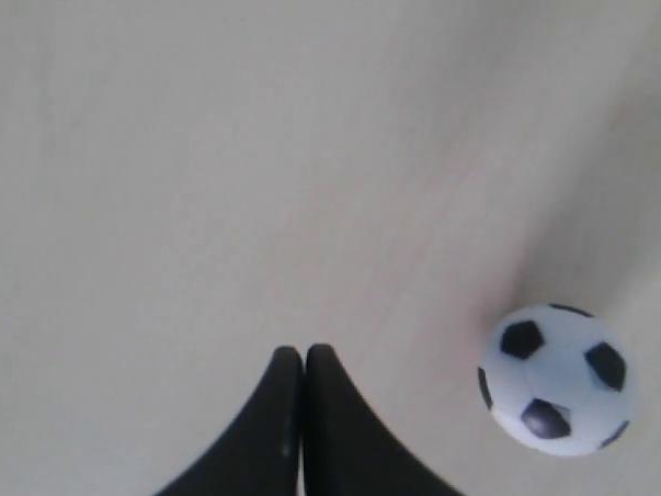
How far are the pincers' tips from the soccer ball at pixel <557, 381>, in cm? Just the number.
5.4
